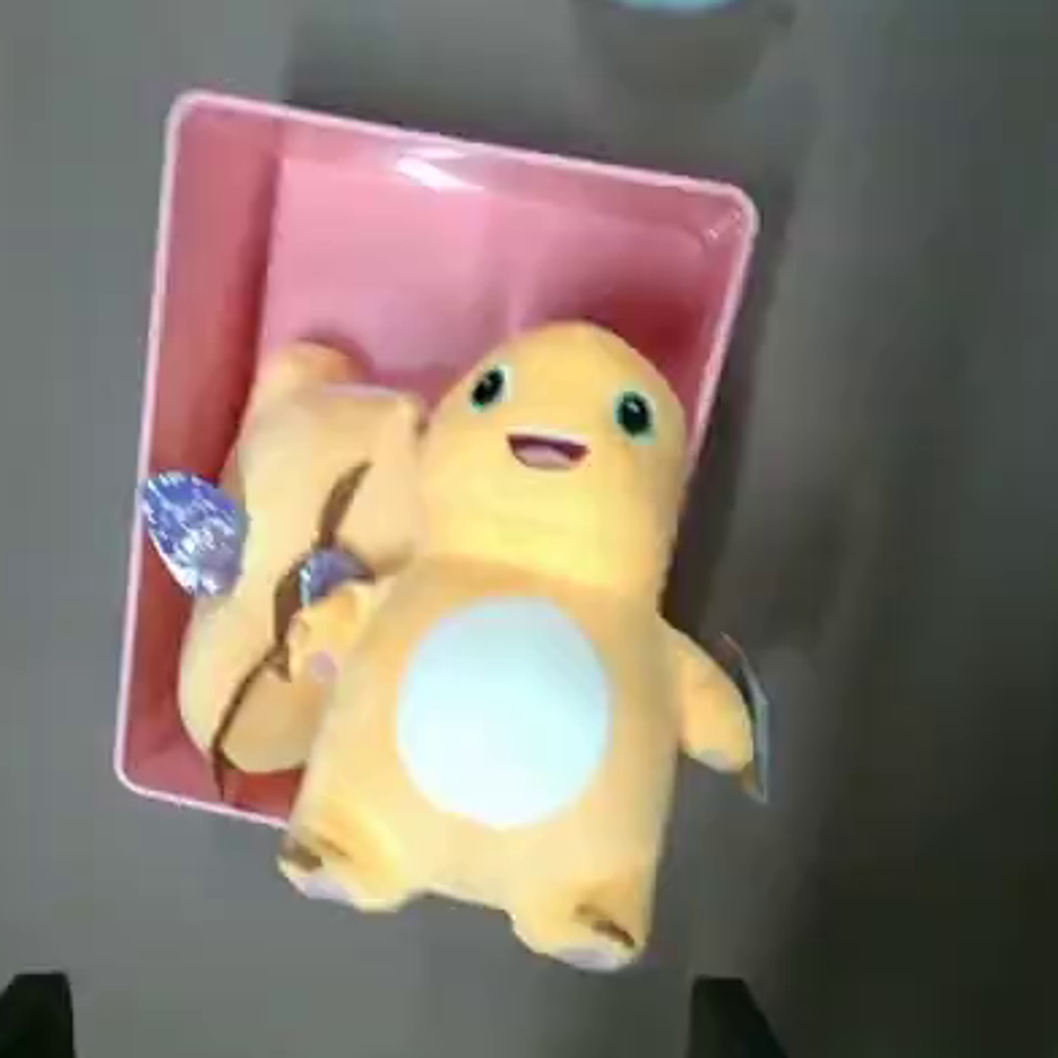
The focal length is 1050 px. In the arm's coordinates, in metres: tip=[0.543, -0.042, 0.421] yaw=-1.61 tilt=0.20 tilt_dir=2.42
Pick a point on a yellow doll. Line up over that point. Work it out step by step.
Yellow doll: at (514, 705)
Where the gripper would land: (515, 611)
Error right in the image ≈ 0.001 m
Error up in the image ≈ -0.029 m
Image right, in the arm's axes = (cos(yaw), sin(yaw)) = (cos(-1.61), sin(-1.61)) = (-0.039, -0.999)
Image up, in the arm's axes = (-sin(yaw), cos(yaw)) = (0.999, -0.039)
Move = error right × image right + error up × image up = 0.001 × (-0.039, -0.999) + (-0.029) × (0.999, -0.039) = (-0.029, 0.000) m
New position = tip + move = (0.543, -0.042) + (-0.029, 0.000) = (0.514, -0.042) m
Length of the move = √((-0.029)² + 0.000²) = 0.029 m
Lined up before moving (within 0.02 m)? 0.029 ≥ 0.02, so no
